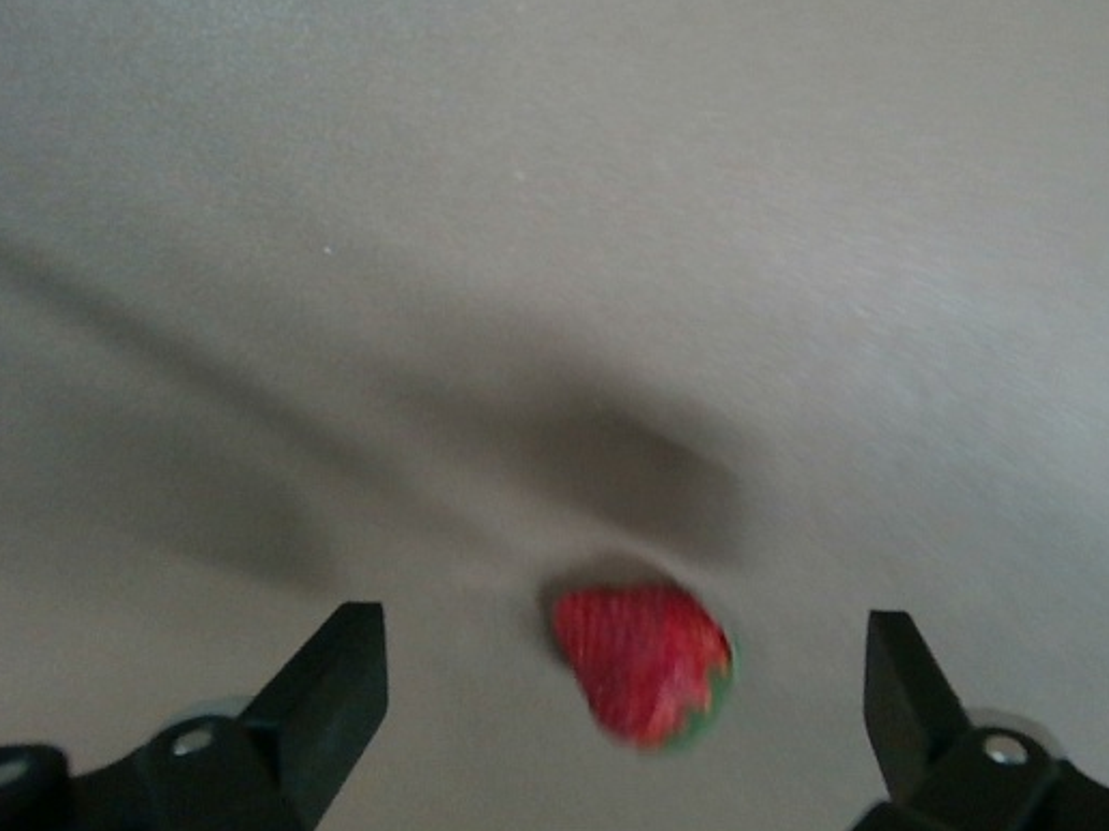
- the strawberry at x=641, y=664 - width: 0.032 m
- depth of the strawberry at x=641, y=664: 0.173 m
